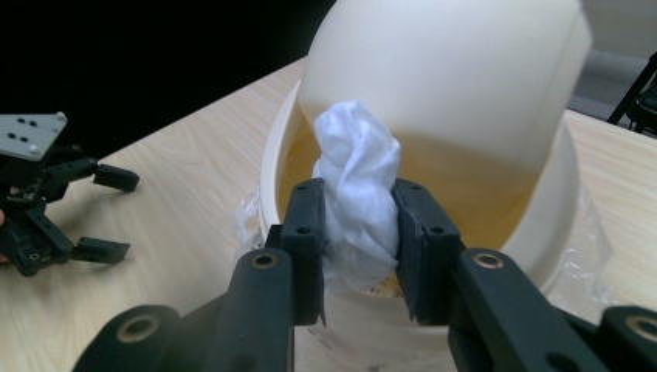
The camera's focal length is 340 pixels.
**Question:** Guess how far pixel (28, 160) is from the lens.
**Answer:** 25.9 cm.

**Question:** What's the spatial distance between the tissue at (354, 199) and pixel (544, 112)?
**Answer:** 6.0 cm.

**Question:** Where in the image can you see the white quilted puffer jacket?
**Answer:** There isn't a white quilted puffer jacket in this view.

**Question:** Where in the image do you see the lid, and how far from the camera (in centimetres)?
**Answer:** (442, 70), 10.0 cm

